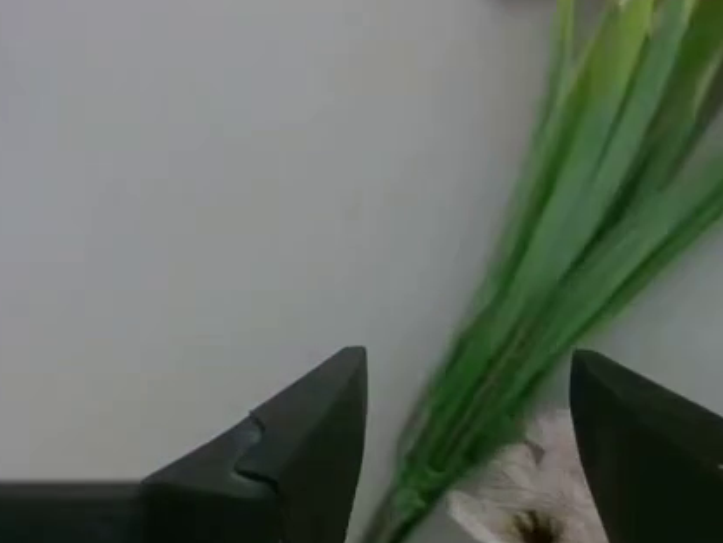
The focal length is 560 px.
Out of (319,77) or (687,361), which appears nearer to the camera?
(687,361)

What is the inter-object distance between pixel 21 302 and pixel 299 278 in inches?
3.11

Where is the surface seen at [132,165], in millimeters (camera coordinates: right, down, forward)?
(-64, -30, 165)

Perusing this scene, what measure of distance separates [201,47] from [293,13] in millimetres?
29

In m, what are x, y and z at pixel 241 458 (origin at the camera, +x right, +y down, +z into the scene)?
(-0.013, 0.021, 0.064)

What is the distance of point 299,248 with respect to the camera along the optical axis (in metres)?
0.147

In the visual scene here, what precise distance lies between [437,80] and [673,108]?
0.060 metres

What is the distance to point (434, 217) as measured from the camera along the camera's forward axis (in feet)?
0.461

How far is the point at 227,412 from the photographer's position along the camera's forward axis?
0.463 ft

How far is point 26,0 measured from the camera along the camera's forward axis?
0.190 m

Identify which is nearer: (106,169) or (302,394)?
(302,394)

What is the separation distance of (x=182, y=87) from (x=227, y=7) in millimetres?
28

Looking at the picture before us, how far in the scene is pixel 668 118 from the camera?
0.392 ft

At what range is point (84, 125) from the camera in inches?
6.80

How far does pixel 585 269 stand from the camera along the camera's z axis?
119mm

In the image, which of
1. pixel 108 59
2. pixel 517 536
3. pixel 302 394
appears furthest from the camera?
pixel 108 59

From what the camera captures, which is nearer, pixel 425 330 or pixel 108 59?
pixel 425 330

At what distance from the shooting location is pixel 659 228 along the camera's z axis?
0.383 ft

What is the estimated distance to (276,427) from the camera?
71 millimetres

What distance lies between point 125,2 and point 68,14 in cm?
1.9

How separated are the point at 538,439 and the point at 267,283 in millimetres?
76

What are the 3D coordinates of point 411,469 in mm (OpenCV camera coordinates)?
(11, 44, 124)

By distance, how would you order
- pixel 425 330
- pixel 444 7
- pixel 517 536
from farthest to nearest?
pixel 444 7 > pixel 425 330 > pixel 517 536
